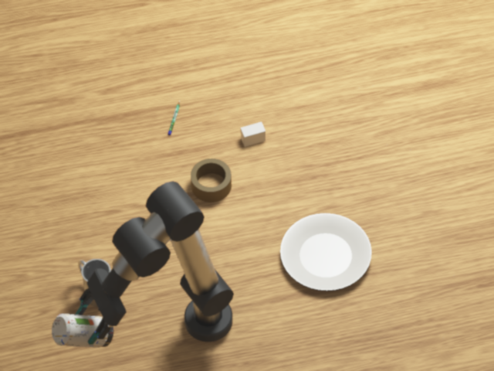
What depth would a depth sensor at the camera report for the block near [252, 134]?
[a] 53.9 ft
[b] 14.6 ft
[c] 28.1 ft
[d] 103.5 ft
b

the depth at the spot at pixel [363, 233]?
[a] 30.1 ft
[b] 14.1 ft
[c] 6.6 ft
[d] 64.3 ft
b

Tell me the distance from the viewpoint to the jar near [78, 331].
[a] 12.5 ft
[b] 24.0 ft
a

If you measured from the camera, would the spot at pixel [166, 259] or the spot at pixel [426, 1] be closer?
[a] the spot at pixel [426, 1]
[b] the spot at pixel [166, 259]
b

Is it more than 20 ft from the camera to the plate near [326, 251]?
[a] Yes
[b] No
b

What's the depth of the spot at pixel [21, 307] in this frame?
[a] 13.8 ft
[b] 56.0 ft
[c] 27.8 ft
a

